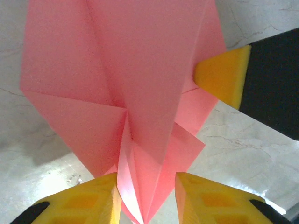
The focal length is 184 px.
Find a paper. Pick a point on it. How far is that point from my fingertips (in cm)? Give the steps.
Where the fingertips would meet: at (148, 181), depth: about 9.3 cm
Paper: at (140, 70), depth: about 9.6 cm
Ahead = object depth - fingertip depth = 9.6 - 9.3 = 0.3 cm
Right of the fingertips: about -0.4 cm
Down from the fingertips: about -5.7 cm
Distance = sqrt(ahead^2 + right^2 + down^2) = sqrt(0.3^2 + (-0.4)^2 + (-5.7)^2) = 5.7 cm
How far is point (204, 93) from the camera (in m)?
0.140
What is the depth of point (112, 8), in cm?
9.1
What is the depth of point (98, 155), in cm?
10.6
